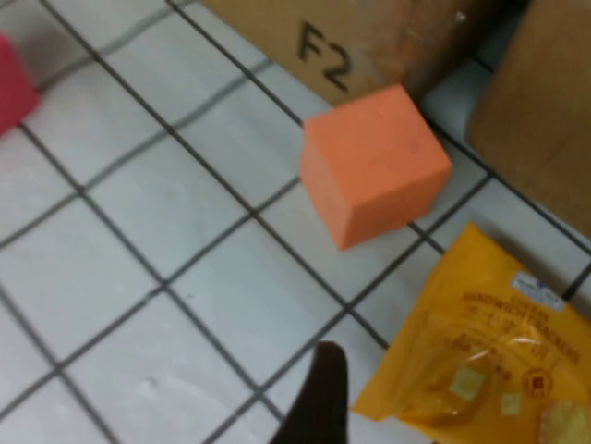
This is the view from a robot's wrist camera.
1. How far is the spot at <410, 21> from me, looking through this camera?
158 millimetres.
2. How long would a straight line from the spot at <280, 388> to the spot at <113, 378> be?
51 millimetres.
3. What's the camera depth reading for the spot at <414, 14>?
156 millimetres.
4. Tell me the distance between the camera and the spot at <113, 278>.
183 millimetres.
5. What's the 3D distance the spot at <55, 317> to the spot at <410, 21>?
139 millimetres.
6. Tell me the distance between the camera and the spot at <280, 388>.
172 millimetres.
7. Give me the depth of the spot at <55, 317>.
177 millimetres.
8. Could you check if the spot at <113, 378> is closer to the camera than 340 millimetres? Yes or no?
Yes.
